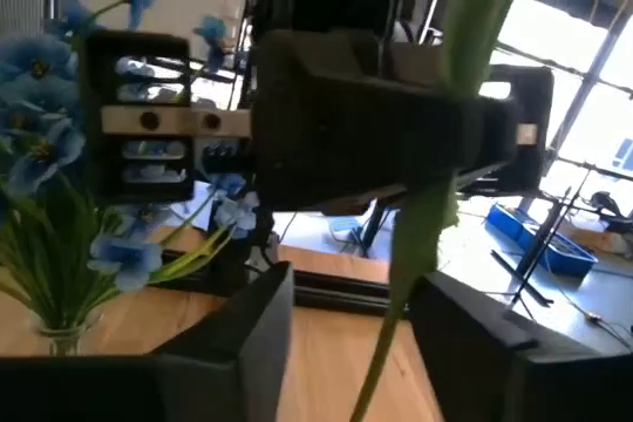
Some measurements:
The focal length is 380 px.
Operator: Can you estimate how wide the blue flower at pixel [128, 258] actually is? Round it.
Robot: I'd say 3 centimetres.
Operator: From this vantage point, how far off is the blue flower at pixel [128, 258]? Round it.
Robot: 20 centimetres from the camera.
